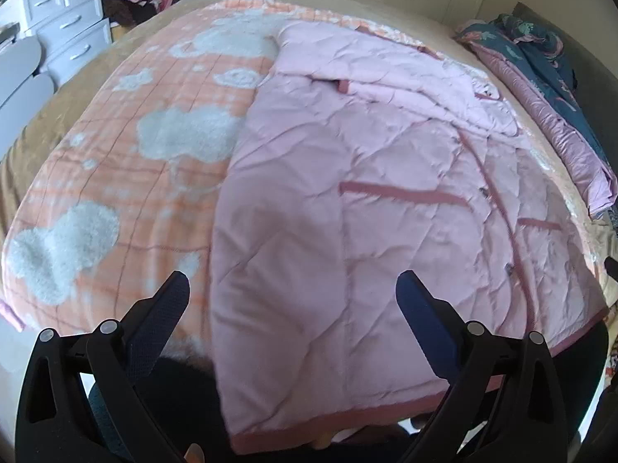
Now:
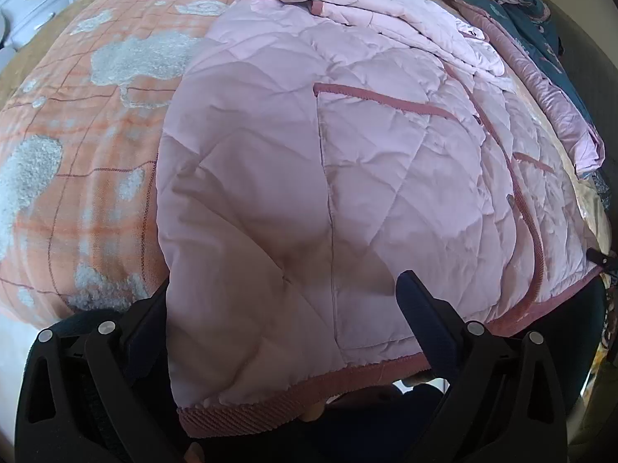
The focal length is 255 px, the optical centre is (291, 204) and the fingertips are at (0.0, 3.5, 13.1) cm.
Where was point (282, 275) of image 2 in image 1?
[308, 344]
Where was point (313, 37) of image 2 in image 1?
[340, 126]
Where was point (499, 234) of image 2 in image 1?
[492, 303]
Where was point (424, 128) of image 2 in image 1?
[431, 218]
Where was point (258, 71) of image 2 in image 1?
[293, 172]
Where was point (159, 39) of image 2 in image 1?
[201, 114]
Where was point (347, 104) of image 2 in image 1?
[367, 204]
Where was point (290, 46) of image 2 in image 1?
[320, 142]
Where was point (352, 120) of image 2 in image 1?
[370, 219]
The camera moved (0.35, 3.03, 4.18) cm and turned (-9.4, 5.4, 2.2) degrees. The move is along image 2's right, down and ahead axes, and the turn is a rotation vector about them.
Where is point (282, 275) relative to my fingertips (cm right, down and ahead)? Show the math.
Match in image 1: (308, 344)
Lens distortion: too large to triangulate
Estimated depth ≈ 10.9 cm
Right of the camera = (x - centre x) * depth / focal length = (282 - 291) * 10.9 / 255 = -0.4 cm
Down from the camera = (y - centre y) * depth / focal length = (275 - 204) * 10.9 / 255 = 3.0 cm
From the fingertips = (right, down, depth) - fingertips = (-0.4, 3.0, 10.9) - (0.0, 3.5, 13.1) = (-0.4, -0.5, -2.2) cm
If I closed now, would that point be between the fingertips? yes
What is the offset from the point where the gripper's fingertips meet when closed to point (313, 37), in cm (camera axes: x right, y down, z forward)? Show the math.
Match in image 1: (340, 126)
Lens distortion: too large to triangulate
Estimated depth ≈ 19.8 cm
Right of the camera ≈ 2.0 cm
Down from the camera ≈ -15.4 cm
From the fingertips = (right, down, depth) - fingertips = (2.0, -15.4, 19.8) - (0.0, 3.5, 13.1) = (2.0, -18.9, 6.7) cm
If I closed now, would that point be between the fingertips? no
